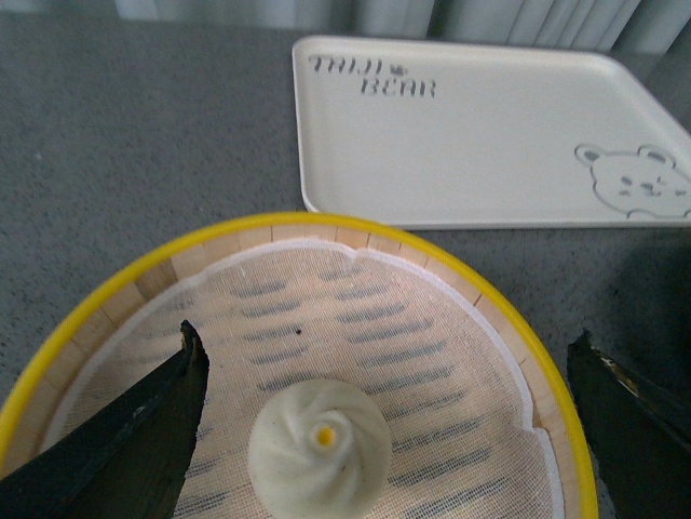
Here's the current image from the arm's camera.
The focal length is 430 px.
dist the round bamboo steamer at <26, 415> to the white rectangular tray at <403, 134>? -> 33.6 cm
